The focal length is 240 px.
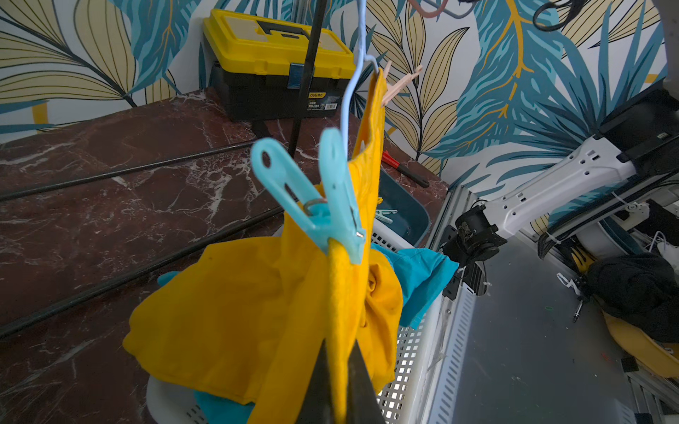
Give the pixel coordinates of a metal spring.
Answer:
(312, 203)

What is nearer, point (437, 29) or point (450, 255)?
point (450, 255)

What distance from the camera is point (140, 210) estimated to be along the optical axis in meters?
0.41

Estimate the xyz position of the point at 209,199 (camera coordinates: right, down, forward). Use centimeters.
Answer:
(-25.4, -2.1, 46.5)

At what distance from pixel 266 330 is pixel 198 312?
0.231 ft

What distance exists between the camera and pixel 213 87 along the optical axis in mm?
651

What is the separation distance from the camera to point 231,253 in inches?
10.33

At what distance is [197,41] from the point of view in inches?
23.23

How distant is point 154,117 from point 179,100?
0.09 m

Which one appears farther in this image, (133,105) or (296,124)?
(133,105)

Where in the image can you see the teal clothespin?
[335, 197]

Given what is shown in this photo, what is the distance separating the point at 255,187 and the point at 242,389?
367 mm

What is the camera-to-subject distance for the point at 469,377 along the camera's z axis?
431mm

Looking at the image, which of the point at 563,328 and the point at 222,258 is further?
the point at 563,328

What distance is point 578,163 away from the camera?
1.228 feet

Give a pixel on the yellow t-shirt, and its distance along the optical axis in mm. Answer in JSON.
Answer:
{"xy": [239, 294], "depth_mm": 258}

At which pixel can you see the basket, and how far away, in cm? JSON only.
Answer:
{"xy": [415, 349], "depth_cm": 33.6}

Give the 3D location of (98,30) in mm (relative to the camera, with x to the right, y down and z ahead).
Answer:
(-442, -310, 436)

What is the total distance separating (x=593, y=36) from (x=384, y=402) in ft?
2.49

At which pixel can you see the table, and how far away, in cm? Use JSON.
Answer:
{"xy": [110, 220], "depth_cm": 38.6}

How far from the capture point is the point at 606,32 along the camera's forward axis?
0.48 metres

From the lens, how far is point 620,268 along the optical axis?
595 millimetres
